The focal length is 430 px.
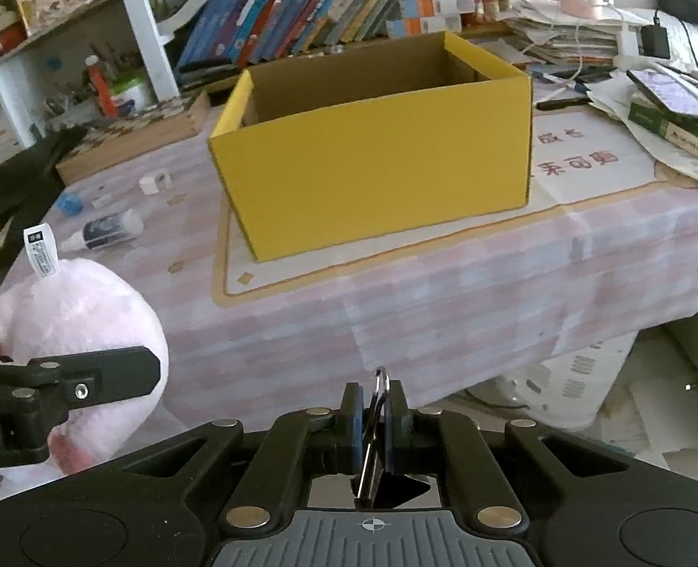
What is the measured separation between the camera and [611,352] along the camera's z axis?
700 mm

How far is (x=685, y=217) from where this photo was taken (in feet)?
1.020

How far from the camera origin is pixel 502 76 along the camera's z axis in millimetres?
305

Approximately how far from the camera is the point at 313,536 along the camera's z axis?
51mm

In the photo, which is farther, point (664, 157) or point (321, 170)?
point (664, 157)

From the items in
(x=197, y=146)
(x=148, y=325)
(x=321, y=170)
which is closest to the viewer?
(x=148, y=325)

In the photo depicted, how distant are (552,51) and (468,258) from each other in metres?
0.540

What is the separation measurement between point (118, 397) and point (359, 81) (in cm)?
43.3

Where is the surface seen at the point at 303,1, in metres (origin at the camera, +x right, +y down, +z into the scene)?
(-0.099, -0.562, 0.720)

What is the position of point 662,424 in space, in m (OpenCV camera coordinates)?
(0.763, 0.349, 0.804)

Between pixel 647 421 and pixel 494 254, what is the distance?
34.63 inches

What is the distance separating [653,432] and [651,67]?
819 millimetres

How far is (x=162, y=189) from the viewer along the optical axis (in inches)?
20.36

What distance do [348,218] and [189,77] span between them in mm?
640

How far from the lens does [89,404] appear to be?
115 mm

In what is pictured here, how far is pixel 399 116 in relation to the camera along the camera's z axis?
11.05 inches

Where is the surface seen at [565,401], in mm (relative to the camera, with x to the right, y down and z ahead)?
(482, 266, 850)

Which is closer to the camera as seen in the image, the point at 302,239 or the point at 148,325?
the point at 148,325

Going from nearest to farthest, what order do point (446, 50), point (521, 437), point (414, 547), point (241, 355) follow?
point (414, 547)
point (521, 437)
point (241, 355)
point (446, 50)

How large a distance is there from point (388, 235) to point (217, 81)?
615mm

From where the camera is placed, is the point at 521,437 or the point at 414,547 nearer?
the point at 414,547

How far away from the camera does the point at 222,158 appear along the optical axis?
28.9 cm

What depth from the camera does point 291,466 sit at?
0.070 meters
